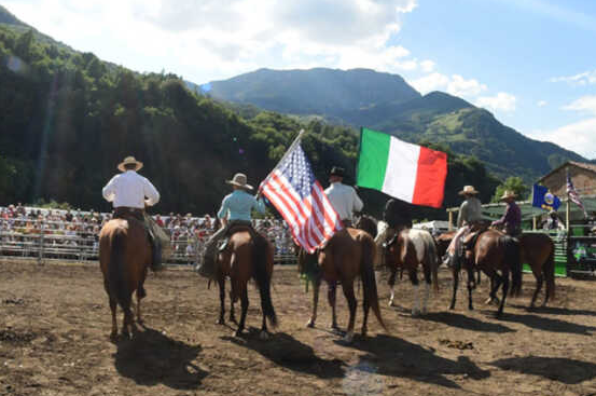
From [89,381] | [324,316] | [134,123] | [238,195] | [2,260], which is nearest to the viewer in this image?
[89,381]

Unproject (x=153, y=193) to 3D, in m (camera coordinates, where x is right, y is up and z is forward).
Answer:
(-2.14, 0.06, 7.47)

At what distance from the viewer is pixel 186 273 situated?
16.8 metres

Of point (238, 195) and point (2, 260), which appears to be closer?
point (238, 195)

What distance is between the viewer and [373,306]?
6.90 meters

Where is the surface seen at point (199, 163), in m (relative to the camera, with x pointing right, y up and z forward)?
(-12.42, 4.35, 63.99)

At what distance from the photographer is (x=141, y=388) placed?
459 cm

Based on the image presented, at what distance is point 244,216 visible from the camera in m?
7.60

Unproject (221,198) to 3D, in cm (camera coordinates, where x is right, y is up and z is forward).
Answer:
(-940, -1, 6198)

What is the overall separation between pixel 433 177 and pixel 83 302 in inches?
251

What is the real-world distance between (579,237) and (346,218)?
43.9 feet

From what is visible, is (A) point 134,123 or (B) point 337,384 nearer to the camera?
(B) point 337,384

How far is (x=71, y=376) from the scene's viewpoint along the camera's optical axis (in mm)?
4718

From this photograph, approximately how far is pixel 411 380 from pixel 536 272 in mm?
7427

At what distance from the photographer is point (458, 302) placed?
11481 millimetres

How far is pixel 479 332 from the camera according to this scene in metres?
7.95

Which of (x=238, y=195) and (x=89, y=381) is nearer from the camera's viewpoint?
(x=89, y=381)

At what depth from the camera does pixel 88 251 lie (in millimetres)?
19146

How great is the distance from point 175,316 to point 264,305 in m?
2.21

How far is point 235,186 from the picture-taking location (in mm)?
7921

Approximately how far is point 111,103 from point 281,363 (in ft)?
202

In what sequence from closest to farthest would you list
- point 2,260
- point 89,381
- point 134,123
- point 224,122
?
1. point 89,381
2. point 2,260
3. point 134,123
4. point 224,122

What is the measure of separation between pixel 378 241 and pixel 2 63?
61.7 m
